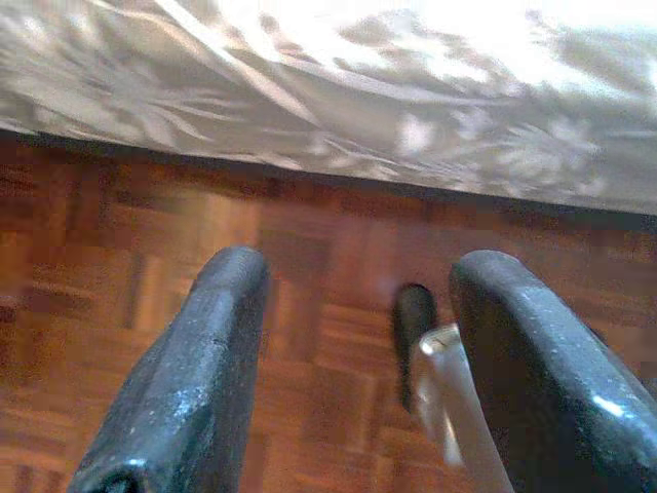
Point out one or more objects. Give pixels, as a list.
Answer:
- wood floor (124, 258)

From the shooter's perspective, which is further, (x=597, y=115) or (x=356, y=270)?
(x=356, y=270)

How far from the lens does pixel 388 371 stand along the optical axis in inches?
25.96

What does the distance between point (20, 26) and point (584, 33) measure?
373mm

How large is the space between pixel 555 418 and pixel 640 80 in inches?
11.91

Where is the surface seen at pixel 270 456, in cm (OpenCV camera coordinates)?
(-9.4, 33.7, 66.1)

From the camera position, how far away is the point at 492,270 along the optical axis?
0.088 metres

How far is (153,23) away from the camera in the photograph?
268 millimetres

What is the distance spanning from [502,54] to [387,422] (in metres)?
0.564

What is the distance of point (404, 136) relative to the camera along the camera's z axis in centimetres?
34.3

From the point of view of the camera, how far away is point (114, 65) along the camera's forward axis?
30.3 centimetres

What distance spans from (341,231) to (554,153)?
1.184 feet

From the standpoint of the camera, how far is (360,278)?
2.170ft

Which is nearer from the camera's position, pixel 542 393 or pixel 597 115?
pixel 542 393

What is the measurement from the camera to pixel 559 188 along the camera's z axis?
1.328 ft

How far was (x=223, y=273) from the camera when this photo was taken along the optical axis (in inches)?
3.28

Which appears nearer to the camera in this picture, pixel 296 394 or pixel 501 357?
pixel 501 357

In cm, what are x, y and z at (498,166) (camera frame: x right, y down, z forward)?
(15.5, -7.3, 37.8)
